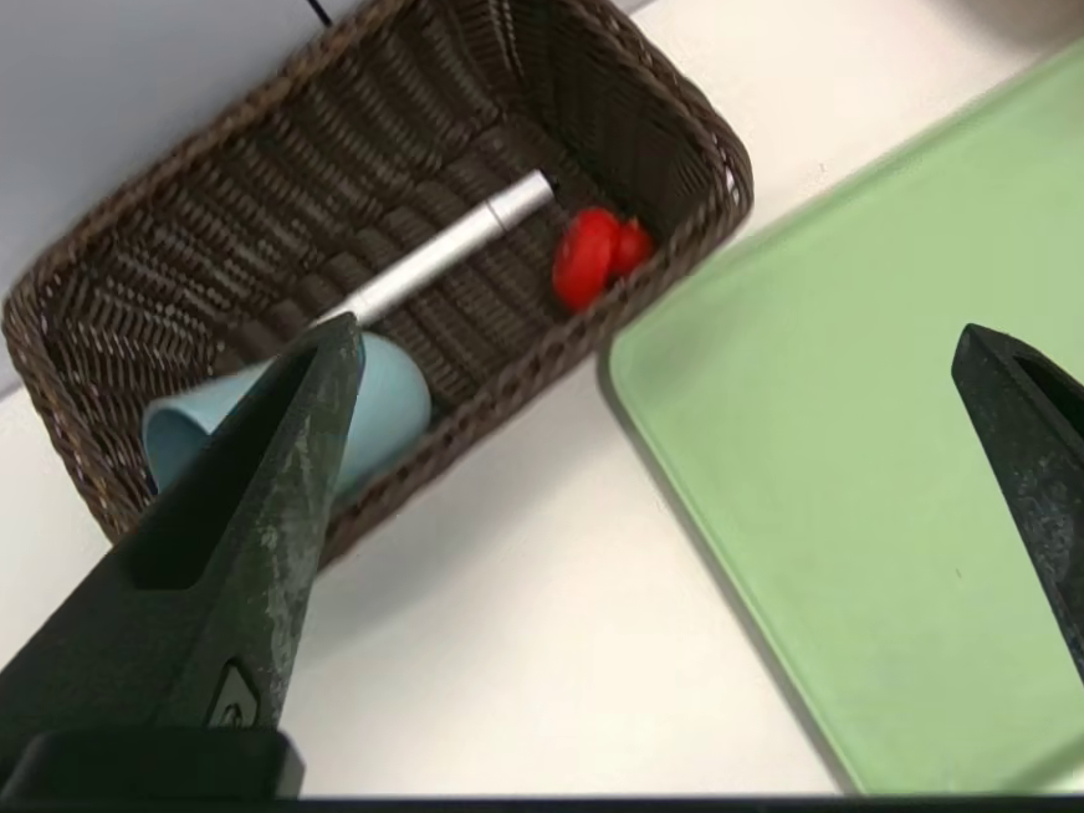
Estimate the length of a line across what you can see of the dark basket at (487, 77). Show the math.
Actual size: about 30.4 cm
Edge pixels: (80, 491), (644, 39)
Apparent size = sqrt((644 - 80)^2 + (491 - 39)^2) = 723 px
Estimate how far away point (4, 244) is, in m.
0.389
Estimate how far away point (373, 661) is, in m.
0.393
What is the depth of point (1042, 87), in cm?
41.0
